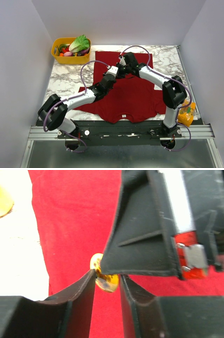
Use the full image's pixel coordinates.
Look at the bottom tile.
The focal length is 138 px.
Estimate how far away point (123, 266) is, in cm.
11.0
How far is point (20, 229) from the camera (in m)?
0.316
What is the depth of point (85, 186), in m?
0.315
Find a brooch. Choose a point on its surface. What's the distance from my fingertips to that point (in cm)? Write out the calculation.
Where the fingertips would meet: pixel (107, 273), depth ≈ 14.9 cm
Brooch: pixel (105, 282), depth ≈ 14.2 cm
Ahead = object depth − fingertip depth = 14.2 − 14.9 = -0.7 cm
Right of the fingertips ≈ -0.1 cm
Down from the fingertips ≈ 0.9 cm
Total distance = √(ahead² + right² + down²) = √((-0.7)² + (-0.1)² + 0.9²) = 1.1 cm
